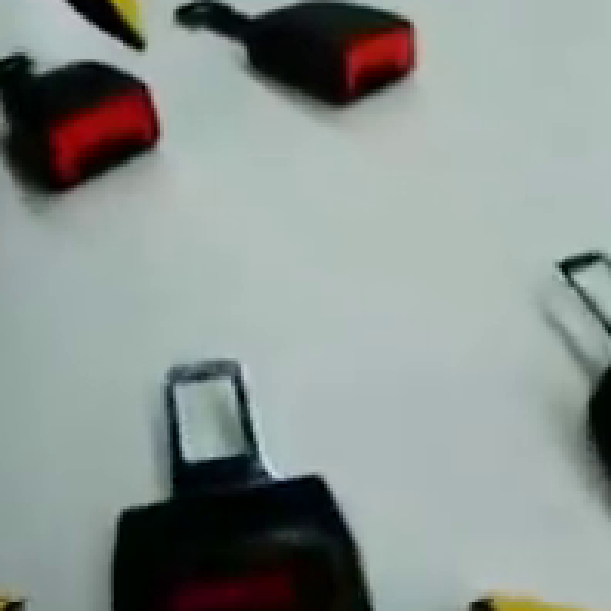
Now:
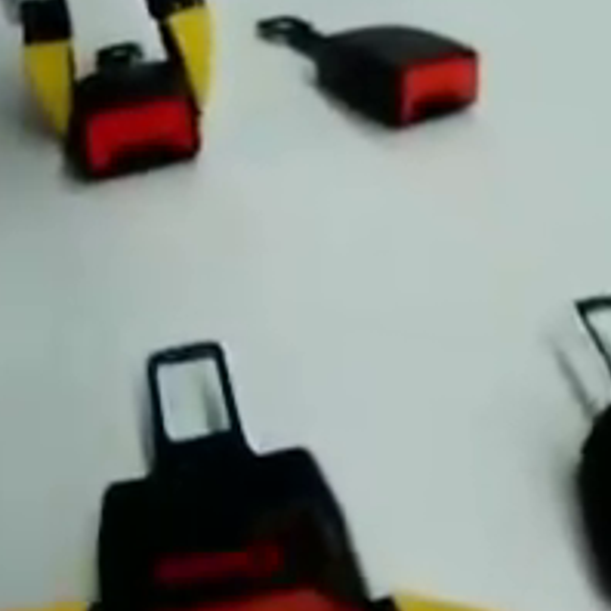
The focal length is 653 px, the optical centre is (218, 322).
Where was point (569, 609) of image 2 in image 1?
[606, 554]
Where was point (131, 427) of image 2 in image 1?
[146, 448]
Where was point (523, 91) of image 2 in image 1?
[456, 52]
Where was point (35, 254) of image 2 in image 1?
[2, 281]
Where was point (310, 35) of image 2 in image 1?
[232, 17]
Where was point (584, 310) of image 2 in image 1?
[567, 270]
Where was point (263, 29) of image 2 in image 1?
[183, 15]
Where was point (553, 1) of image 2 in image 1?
out of view
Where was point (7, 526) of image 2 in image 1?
[46, 573]
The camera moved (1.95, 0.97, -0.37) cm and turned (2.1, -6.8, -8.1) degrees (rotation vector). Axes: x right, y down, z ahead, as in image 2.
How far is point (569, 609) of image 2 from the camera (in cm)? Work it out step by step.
Match in image 1: (606, 554)
Lens distortion: too large to triangulate
Depth ~ 11.5 cm
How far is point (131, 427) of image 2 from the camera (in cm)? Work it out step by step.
Match in image 1: (146, 448)
Lens distortion: small
Without the rotation = (146, 448) rotated by (-2.1, 6.8, 8.1) degrees = (205, 466)
Disparity in x = 205 - 131 = 74 px
Pixels from centre = 205 - 218 = -13 px
Depth = (focal length * move right - pixels from centre * move ahead) / disparity = (653 * 1.95 - (-13) * (-0.37)) / 74 = (1273.35 - 4.81) / 74 = 1268.54 / 74 = 17.1 cm
